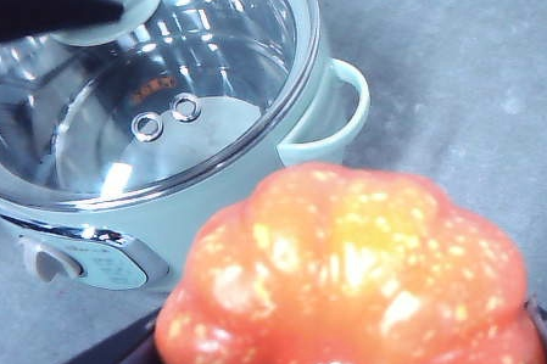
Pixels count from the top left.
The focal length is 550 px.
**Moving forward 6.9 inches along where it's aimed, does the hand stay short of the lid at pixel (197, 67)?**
yep

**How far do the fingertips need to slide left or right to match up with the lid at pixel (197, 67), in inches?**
5.0 inches left, roughly.

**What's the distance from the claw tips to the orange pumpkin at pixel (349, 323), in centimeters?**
4.5 centimeters away.

